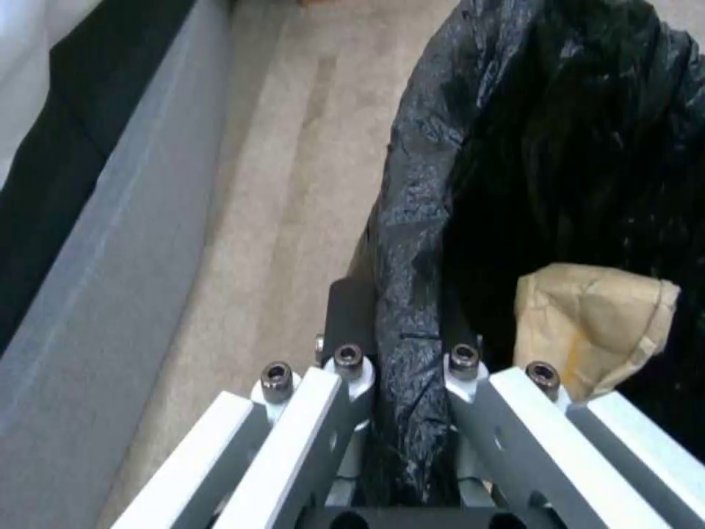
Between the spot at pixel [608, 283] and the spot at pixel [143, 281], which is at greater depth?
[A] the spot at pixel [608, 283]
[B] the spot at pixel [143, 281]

B

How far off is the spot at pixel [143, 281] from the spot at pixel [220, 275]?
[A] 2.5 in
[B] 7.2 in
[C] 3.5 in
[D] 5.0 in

D

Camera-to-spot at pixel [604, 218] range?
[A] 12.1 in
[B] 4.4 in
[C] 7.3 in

C

